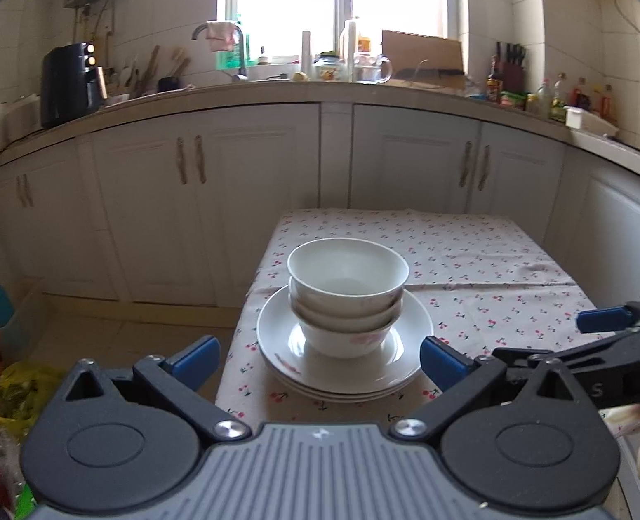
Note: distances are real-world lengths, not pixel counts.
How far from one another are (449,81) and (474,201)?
1.839 feet

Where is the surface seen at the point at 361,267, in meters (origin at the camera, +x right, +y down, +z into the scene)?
(0.043, 0.007, 0.315)

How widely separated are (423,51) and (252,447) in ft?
4.514

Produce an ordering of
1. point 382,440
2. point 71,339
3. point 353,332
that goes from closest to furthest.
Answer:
point 382,440 < point 353,332 < point 71,339

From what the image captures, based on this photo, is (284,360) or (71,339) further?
(71,339)

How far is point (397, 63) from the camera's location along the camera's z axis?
3.328 ft

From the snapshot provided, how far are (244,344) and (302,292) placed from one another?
137 mm

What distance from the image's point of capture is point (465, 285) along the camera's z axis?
429 mm

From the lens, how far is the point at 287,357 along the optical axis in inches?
11.60

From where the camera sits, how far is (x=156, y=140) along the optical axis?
0.769m

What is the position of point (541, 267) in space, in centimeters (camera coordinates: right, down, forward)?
(42.5, 1.2, 47.7)

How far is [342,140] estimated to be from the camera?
79.5cm

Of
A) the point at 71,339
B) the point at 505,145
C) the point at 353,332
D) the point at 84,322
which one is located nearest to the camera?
the point at 353,332

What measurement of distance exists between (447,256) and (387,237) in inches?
4.76

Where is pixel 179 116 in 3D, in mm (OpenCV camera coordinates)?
(-399, -410, 737)

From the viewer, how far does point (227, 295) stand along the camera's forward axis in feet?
3.481

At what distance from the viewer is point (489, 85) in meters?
1.019

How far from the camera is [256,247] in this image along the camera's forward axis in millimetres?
963

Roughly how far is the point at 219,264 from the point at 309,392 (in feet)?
2.693

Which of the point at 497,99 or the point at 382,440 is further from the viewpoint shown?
the point at 497,99

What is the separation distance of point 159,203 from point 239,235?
0.940 feet

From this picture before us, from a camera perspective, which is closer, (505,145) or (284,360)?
(284,360)

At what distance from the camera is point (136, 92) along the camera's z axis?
1.044 meters
